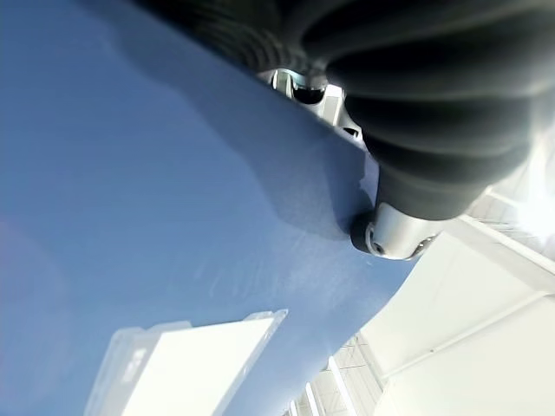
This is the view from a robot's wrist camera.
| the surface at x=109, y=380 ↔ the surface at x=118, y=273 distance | 52 millimeters. |
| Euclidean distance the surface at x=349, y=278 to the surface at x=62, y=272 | 114 millimeters. |
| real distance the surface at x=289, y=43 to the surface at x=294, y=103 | 15 millimeters. |
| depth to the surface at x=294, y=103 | 76 millimeters. |
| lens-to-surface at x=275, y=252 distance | 103 millimeters. |
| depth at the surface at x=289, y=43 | 64 millimeters. |
